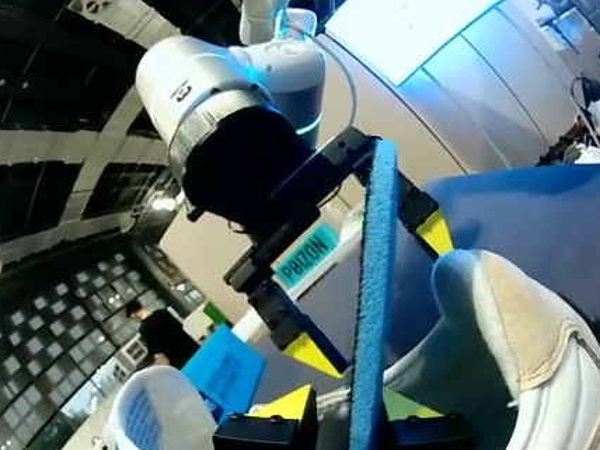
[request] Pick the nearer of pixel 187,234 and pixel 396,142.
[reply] pixel 396,142
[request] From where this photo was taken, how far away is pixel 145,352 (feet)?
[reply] 8.8 ft
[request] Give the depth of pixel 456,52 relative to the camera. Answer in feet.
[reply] 5.6 ft
